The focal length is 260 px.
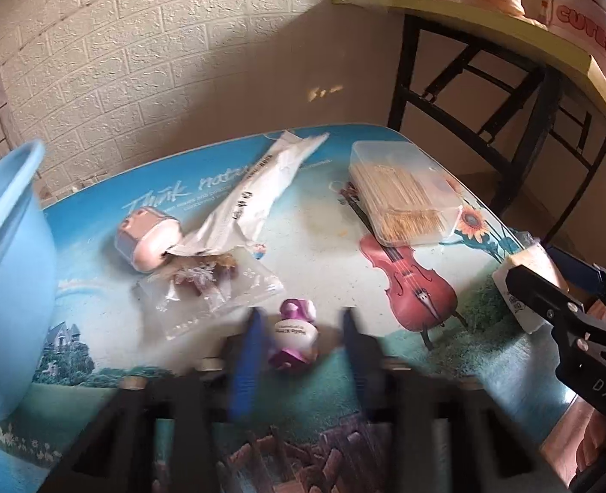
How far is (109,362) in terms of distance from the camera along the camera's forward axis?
0.352 ft

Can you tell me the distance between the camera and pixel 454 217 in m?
0.157

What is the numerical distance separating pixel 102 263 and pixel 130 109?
55.4 cm

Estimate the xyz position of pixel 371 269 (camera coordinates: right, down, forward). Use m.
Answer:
(0.041, 0.013, 0.154)

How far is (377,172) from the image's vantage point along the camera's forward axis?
17.6 centimetres

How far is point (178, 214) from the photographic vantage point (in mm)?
186

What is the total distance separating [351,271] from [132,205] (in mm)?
190

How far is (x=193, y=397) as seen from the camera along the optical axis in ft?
0.210

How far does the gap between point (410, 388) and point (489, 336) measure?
9.4cm

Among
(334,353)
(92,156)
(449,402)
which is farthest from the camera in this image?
(92,156)

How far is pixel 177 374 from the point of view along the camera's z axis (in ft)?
0.357

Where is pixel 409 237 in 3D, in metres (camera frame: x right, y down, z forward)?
(0.071, -0.006, 0.167)

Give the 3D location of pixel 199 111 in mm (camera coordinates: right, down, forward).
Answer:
(-258, -339, 563)

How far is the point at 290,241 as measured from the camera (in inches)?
6.60

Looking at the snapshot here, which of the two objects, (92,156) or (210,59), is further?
(92,156)

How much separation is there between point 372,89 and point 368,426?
79.1cm

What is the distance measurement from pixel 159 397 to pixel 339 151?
246mm

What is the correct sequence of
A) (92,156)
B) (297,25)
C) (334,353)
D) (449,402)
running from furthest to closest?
(92,156), (297,25), (334,353), (449,402)

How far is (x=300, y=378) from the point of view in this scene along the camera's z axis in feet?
0.367

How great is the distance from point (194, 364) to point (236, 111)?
640 millimetres

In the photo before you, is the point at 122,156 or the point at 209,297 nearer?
the point at 209,297

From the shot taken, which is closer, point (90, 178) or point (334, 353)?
point (334, 353)

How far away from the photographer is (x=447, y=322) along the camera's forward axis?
129mm
